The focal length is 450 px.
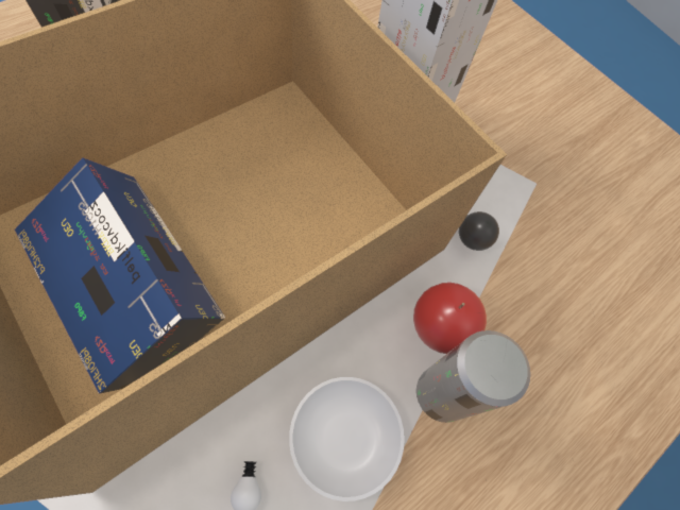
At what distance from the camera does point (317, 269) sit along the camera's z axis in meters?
0.293

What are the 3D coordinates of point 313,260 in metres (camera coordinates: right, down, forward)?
(-0.028, 0.006, 0.478)

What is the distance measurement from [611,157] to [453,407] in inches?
16.70

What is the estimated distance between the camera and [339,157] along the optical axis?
538mm

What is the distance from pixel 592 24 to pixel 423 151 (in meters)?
2.264

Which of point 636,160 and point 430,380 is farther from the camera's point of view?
point 636,160

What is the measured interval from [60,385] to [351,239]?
30.7 cm

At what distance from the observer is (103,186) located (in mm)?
389

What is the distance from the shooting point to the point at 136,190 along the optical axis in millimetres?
434

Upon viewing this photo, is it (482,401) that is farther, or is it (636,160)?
(636,160)

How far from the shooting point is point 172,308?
34.6 cm

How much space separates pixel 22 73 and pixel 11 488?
12.47 inches

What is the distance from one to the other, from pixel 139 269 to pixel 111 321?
0.048m

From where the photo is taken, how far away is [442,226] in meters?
0.404

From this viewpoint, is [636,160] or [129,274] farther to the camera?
[636,160]

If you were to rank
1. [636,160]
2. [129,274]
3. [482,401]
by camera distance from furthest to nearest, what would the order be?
[636,160] → [129,274] → [482,401]

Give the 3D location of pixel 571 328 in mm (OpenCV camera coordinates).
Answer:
(245, 78, 471)

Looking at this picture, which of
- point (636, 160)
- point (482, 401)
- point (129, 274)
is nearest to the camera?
point (482, 401)

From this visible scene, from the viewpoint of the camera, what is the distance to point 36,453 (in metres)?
0.237

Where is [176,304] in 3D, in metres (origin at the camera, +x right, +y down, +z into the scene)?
(-0.126, 0.038, 0.351)

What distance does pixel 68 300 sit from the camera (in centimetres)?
38.1

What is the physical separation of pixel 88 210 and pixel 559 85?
607mm

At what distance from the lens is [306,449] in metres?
0.395
